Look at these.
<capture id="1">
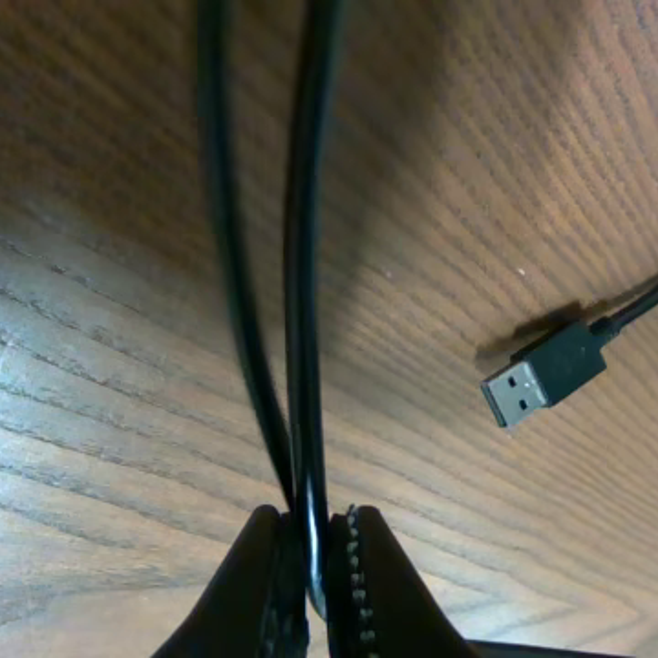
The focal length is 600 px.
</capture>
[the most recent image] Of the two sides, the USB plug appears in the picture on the right.
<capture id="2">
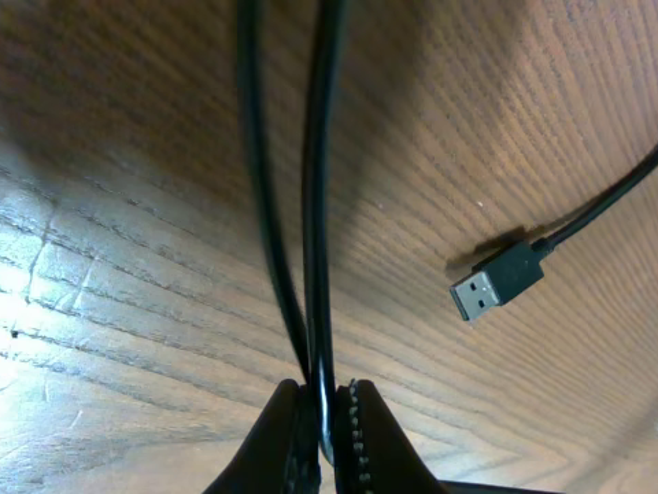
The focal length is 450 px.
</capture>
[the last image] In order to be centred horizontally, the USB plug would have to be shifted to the left.
